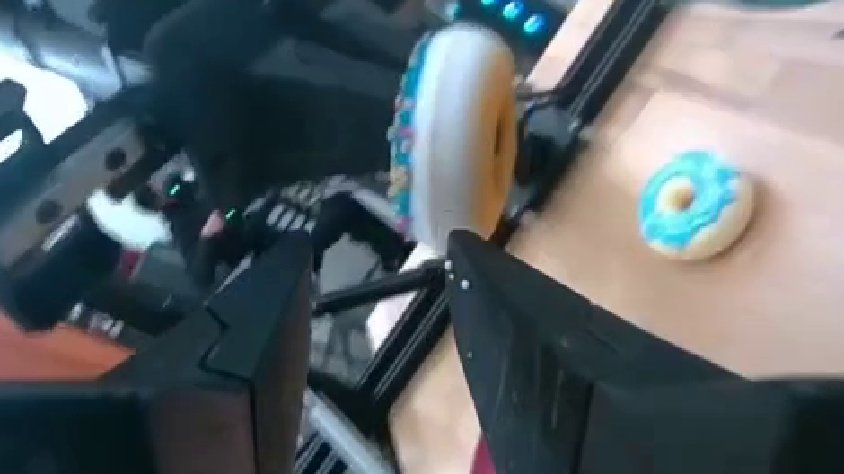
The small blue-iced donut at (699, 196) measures 7.7 centimeters across.
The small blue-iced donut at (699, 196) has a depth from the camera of 41.0 centimeters.
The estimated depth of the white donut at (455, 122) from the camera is 11.7 centimeters.
